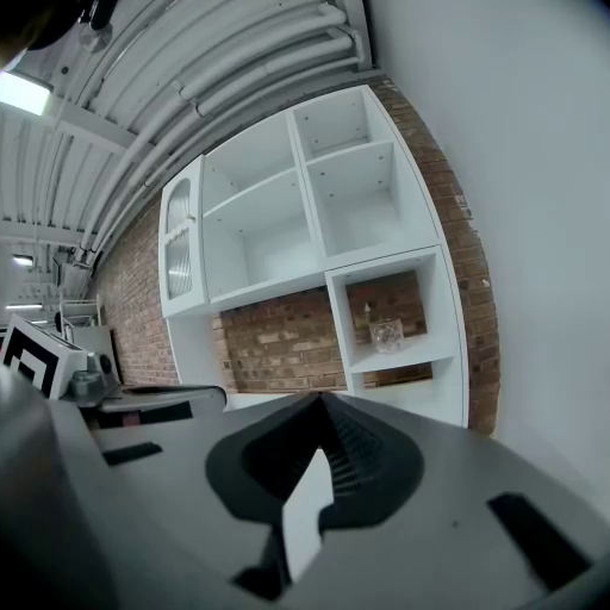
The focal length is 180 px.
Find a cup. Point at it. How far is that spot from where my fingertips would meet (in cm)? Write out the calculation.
Where the fingertips would meet: pixel (309, 388), depth ≈ 10.7 cm
Cup: pixel (385, 334), depth ≈ 45.3 cm
Ahead = object depth − fingertip depth = 45.3 − 10.7 = 34.6 cm
Right of the fingertips ≈ 17.6 cm
Down from the fingertips ≈ 2.6 cm
Straight-line distance = √(ahead² + right² + down²) = √(34.6² + 17.6² + 2.6²) = 38.9 cm
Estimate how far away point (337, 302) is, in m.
0.45
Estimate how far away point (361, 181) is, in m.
0.56
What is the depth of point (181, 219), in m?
0.59
